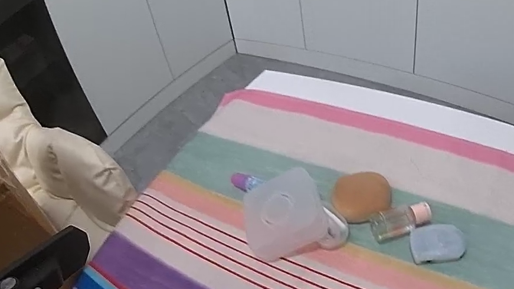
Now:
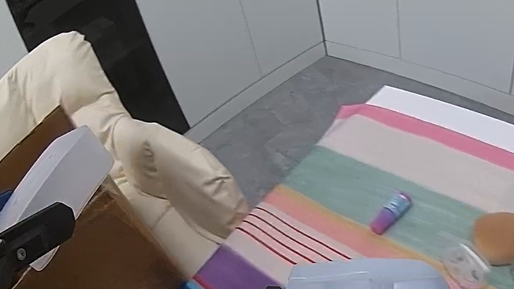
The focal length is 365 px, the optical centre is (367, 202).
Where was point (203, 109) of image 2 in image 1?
[119, 116]
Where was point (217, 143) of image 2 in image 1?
[135, 148]
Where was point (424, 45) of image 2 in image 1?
[328, 33]
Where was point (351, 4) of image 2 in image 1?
[257, 0]
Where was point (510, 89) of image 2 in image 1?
[413, 69]
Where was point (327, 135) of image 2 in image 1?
[208, 122]
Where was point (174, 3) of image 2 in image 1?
[86, 14]
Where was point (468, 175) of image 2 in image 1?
[336, 143]
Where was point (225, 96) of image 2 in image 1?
[139, 101]
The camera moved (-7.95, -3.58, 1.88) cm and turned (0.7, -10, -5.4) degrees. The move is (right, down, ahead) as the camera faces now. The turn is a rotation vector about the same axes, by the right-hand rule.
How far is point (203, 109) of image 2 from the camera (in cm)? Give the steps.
Same point in image 1: (119, 116)
Lens distortion: too large to triangulate
Depth ≈ 125.4 cm
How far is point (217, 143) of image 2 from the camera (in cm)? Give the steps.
Same point in image 1: (135, 148)
Lens distortion: too large to triangulate
Depth ≈ 128.9 cm
